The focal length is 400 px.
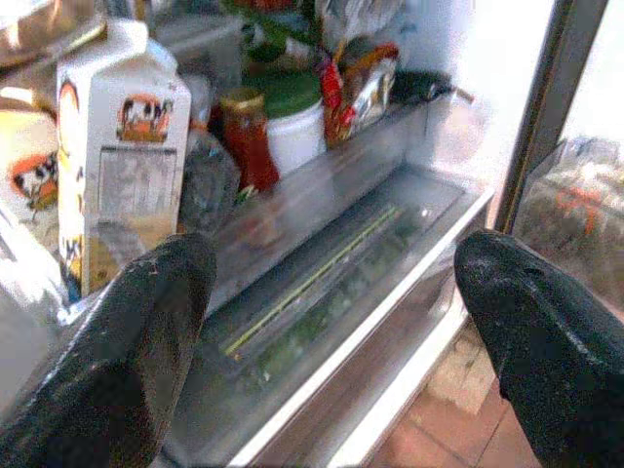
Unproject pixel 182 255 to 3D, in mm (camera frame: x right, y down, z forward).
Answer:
(-27, 5, 82)

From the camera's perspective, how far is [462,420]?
69.0 cm

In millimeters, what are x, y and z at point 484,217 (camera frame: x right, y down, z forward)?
(227, -20, 540)

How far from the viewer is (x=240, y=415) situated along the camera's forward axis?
13.42 inches

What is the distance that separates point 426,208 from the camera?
1.747 ft

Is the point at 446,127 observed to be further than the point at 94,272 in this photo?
Yes

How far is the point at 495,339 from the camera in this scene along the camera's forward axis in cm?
8.3

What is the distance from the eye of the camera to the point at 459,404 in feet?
2.28

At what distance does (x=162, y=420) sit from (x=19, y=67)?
0.27 meters

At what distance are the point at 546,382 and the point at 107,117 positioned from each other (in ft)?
0.89

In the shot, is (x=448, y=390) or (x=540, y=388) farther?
(x=448, y=390)

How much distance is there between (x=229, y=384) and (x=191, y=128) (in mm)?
228

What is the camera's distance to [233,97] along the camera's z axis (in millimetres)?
343

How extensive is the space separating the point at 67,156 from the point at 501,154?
1.513 feet

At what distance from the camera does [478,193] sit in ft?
1.76

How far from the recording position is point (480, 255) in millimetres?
92

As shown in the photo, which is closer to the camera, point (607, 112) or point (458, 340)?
point (607, 112)
